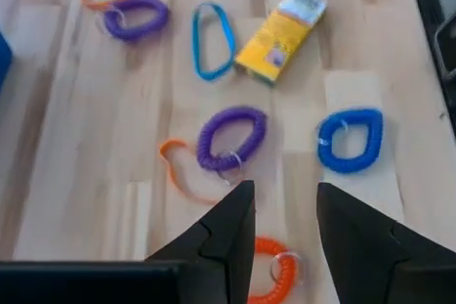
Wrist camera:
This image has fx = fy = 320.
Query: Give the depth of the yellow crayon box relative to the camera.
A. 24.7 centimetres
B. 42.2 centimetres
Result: A
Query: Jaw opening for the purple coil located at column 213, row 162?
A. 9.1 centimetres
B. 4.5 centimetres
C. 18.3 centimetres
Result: B
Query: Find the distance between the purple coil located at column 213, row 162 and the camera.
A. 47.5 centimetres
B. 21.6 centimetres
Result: B
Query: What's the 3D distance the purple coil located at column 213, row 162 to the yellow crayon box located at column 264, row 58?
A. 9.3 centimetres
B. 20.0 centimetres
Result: A
